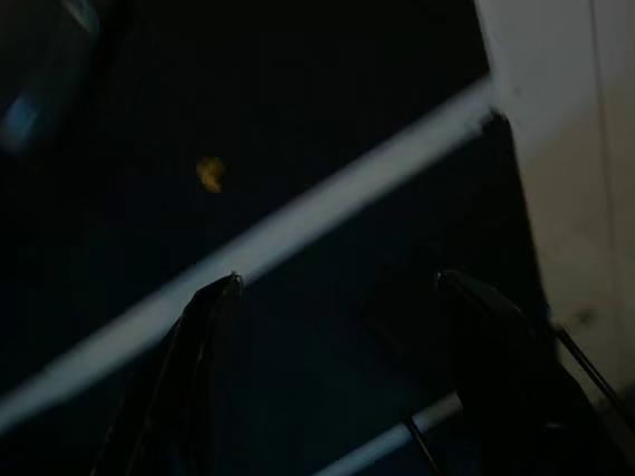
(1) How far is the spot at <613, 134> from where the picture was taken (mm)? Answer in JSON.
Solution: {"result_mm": 869}
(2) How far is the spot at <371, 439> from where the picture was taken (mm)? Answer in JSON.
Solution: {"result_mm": 1046}
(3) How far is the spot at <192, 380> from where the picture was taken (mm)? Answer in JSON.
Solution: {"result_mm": 76}
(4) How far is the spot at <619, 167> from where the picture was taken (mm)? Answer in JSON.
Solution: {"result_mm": 906}
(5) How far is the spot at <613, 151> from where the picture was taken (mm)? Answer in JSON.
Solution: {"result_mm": 885}
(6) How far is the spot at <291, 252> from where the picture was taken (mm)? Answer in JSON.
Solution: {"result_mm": 759}
